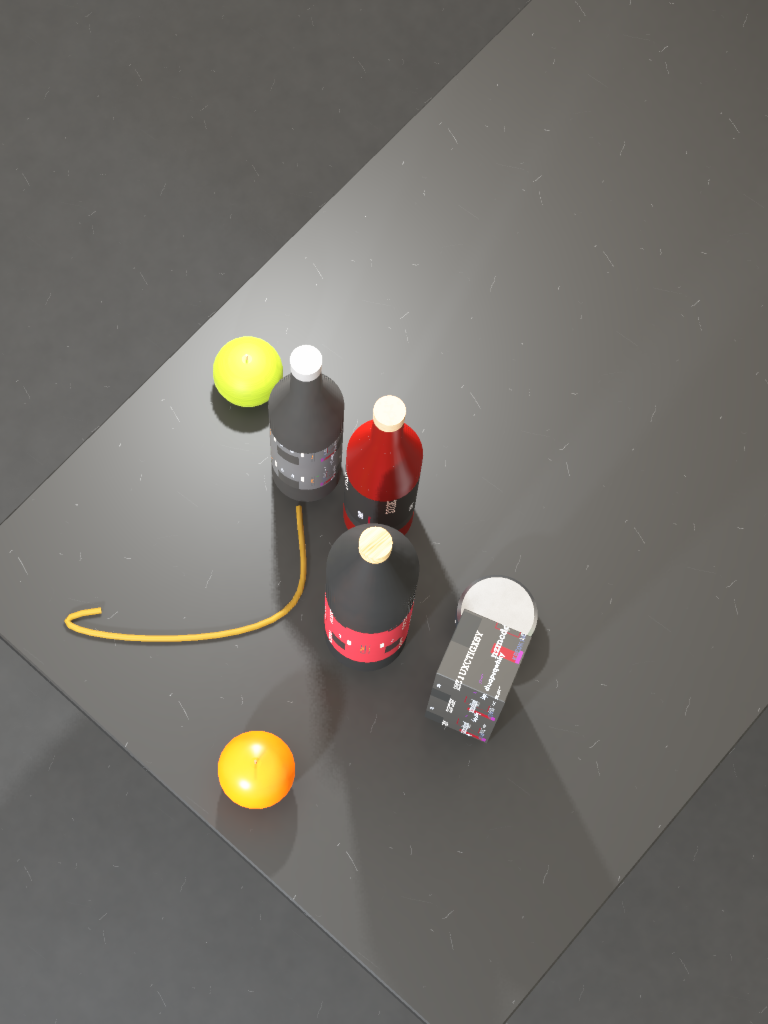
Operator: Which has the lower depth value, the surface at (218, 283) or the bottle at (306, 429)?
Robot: the bottle at (306, 429)
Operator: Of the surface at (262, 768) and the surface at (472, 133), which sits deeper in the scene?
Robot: the surface at (472, 133)
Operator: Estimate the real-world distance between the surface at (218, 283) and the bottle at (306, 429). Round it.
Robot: around 3 feet
